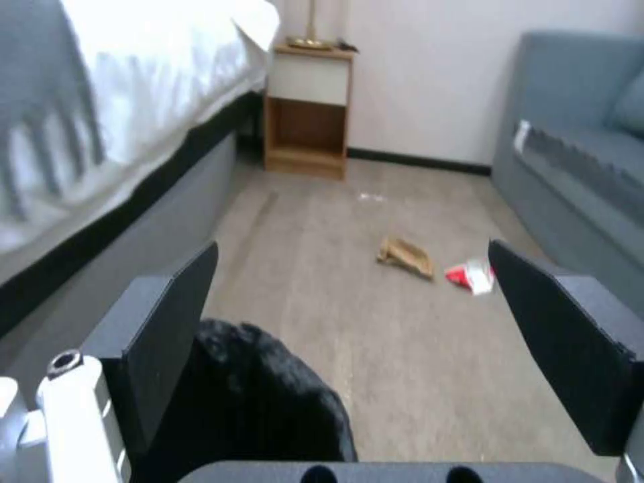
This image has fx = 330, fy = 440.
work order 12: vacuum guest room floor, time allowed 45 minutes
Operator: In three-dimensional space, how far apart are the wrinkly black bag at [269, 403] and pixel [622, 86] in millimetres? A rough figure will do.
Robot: Best guess: 1883 mm.
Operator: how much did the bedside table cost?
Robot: i can't tell what the bedside table cost from a photo.
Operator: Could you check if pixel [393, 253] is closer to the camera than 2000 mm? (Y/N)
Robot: Y.
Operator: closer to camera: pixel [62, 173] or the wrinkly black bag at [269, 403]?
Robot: That would be the wrinkly black bag at [269, 403].
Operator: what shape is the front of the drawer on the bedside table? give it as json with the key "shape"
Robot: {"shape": "rectangle"}
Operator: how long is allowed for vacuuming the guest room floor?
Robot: the work order allows 45 minutes.
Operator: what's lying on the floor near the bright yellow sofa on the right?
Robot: the sofa is actually blue-grey, not bright yellow, and there's a crumpled brown thing and a red and white thing on the floor near it.
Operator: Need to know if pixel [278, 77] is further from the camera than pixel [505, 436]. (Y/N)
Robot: Y.
